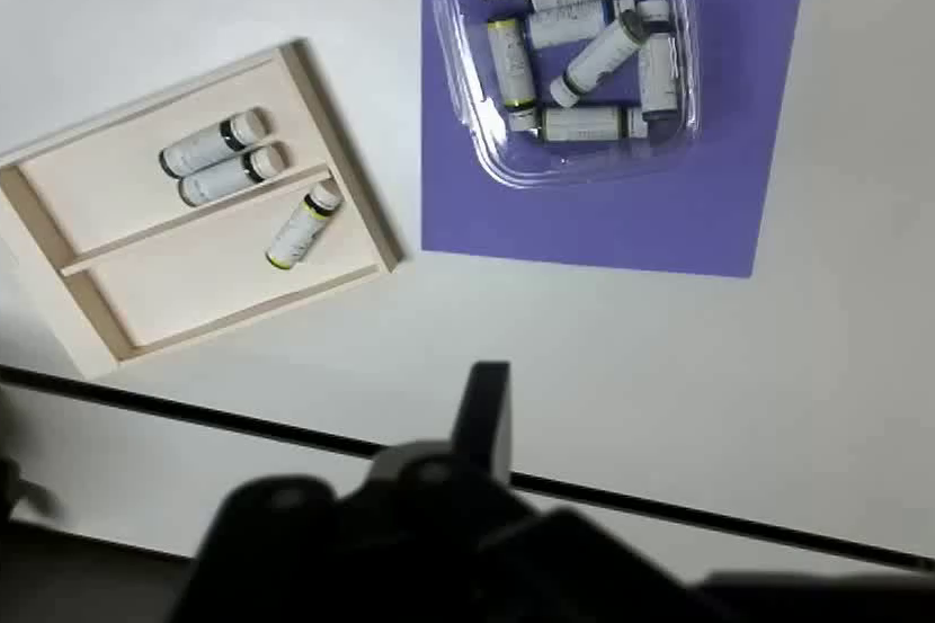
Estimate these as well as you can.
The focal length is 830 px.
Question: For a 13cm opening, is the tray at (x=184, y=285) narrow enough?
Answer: No

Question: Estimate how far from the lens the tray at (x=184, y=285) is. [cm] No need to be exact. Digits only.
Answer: 67

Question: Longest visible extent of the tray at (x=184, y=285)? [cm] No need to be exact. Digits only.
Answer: 29

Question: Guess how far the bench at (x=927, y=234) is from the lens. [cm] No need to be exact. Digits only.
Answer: 63

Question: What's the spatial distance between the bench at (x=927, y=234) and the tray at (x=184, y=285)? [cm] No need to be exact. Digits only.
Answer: 59

